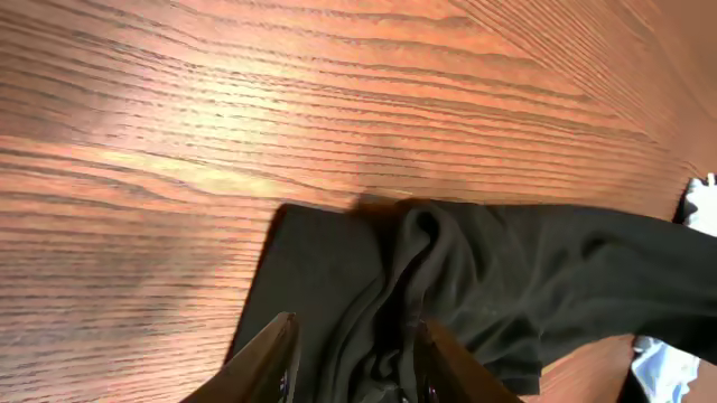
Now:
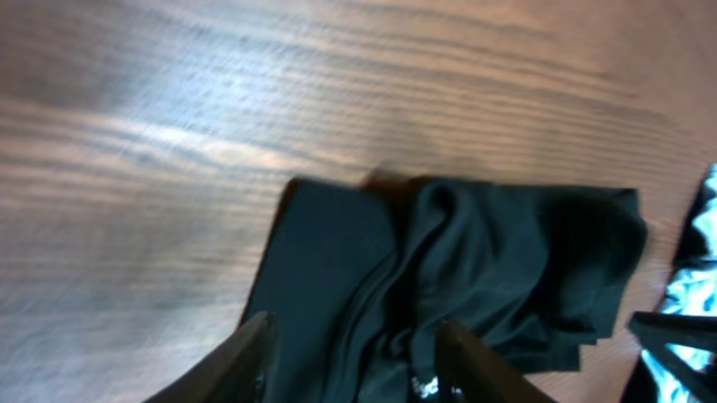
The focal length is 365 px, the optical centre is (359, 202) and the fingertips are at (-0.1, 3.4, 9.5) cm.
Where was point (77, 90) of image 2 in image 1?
[71, 126]
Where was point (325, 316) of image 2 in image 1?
[314, 339]
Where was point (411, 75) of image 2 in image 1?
[397, 102]
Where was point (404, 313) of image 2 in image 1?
[392, 335]
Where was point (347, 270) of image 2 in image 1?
[336, 293]
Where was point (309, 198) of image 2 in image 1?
[298, 224]
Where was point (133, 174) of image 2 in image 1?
[126, 204]
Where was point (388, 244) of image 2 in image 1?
[375, 267]
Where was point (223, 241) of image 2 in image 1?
[213, 267]
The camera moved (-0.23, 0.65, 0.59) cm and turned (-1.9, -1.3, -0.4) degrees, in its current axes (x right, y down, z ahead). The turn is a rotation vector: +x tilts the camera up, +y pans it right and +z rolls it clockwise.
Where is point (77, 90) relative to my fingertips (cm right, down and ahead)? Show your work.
Same point in image 1: (71, 126)
Lens distortion: small
Corrected for the turn = (71, 126) rotated by (1.9, 1.3, 0.4) degrees = (83, 113)
Disparity in y = 113 - 90 = 23 px
Pixels from centre = 113 - 202 = -89 px
Depth = (focal length * move down - pixels from centre * move ahead) / disparity = (365 * 0.65 - (-89) * 0.59) / 23 = (237.25 - (-52.51)) / 23 = 289.76 / 23 = 12.6 cm
Right of the camera ~ -9.9 cm
Down from the camera ~ -3.9 cm
From the fingertips = (right, down, depth) - fingertips = (-9.9, -3.9, 12.6) - (-0.1, 3.4, 9.5) = (-9.8, -7.3, 3.1) cm
If I closed now, would that point be between the fingertips? no
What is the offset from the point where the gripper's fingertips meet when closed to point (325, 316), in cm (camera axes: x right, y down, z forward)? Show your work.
Same point in image 1: (314, 339)
Lens distortion: small
Corrected for the turn = (314, 339) rotated by (1.9, 1.3, 0.4) degrees = (322, 325)
Disparity in y = 325 - 316 = 9 px, too small to triangulate
Estimated depth ~ 19.7 cm
Right of the camera = (x - centre x) * depth / focal length = (325 - 359) * 19.7 / 365 = -1.8 cm
Down from the camera = (y - centre y) * depth / focal length = (316 - 202) * 19.7 / 365 = 6.2 cm
From the fingertips = (right, down, depth) - fingertips = (-1.8, 6.2, 19.7) - (-0.1, 3.4, 9.5) = (-1.7, 2.8, 10.2) cm
If I closed now, would that point be between the fingertips? no
